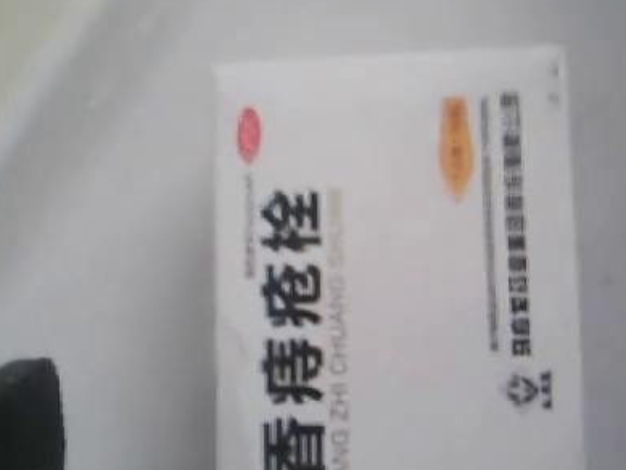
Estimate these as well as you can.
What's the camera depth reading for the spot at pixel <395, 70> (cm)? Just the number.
12.4
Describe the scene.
A white box printed with Chinese characters lies on a pale grey surface, with its text running sideways. It has a small red oval and an orange mark on it, and its lower end is cut off by the frame. A dark object pokes in at the lower left edge, and the image is slightly blurry.
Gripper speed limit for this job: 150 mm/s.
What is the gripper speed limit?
The gripper speed limit is 150 mm/s.
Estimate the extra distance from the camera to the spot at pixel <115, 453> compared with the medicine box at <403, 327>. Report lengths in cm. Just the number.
5.1
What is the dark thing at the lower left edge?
Probably a gripper finger
